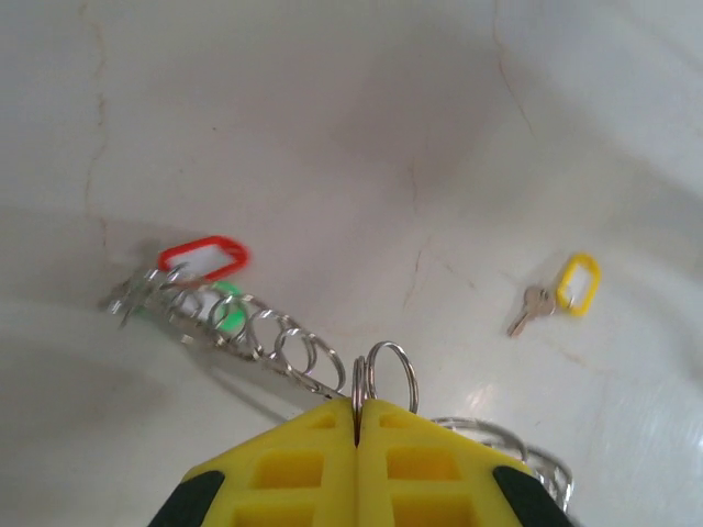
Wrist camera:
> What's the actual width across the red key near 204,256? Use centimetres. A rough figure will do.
2 centimetres
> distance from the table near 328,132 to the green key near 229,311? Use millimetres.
115 millimetres
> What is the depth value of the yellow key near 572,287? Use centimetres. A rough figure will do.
26 centimetres
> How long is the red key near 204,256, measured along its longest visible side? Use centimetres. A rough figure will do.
4 centimetres
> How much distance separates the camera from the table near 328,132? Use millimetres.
245 millimetres
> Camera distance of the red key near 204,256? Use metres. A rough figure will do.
0.20 metres
